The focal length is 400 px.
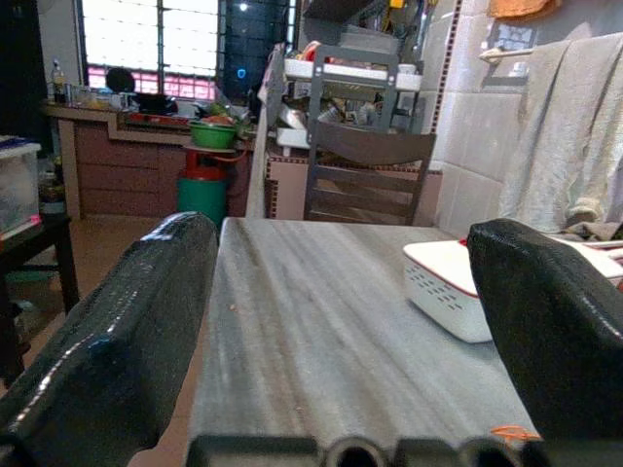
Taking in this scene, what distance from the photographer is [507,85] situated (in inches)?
41.34

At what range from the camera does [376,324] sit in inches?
13.87

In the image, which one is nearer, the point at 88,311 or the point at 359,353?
the point at 88,311

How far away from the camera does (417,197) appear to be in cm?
114.3

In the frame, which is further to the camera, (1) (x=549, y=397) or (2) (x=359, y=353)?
(2) (x=359, y=353)

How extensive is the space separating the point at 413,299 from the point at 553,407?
1.105ft

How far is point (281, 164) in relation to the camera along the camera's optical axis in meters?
1.264

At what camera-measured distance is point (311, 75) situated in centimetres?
122.0

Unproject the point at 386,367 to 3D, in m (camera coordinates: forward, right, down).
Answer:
(0.298, 0.056, 0.103)

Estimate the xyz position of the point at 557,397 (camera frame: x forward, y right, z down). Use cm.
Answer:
(6.9, 4.3, 2.9)

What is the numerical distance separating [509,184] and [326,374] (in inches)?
30.09

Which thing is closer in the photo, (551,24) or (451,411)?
(451,411)

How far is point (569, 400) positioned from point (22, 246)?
4.373ft

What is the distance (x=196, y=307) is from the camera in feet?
0.278

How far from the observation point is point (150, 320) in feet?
0.204

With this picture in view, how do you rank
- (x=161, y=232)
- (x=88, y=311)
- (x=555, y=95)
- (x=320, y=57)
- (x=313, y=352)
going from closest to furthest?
1. (x=88, y=311)
2. (x=161, y=232)
3. (x=313, y=352)
4. (x=555, y=95)
5. (x=320, y=57)

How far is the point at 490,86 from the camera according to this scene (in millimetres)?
1122

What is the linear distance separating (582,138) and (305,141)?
75.0 cm

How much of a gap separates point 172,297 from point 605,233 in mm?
688

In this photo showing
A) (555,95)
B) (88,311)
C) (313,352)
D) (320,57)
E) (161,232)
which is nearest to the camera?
(88,311)

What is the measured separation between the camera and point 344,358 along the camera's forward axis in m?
0.301

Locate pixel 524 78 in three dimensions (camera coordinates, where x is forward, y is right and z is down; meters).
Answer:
(0.991, 0.533, -0.383)

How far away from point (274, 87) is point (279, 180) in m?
0.286
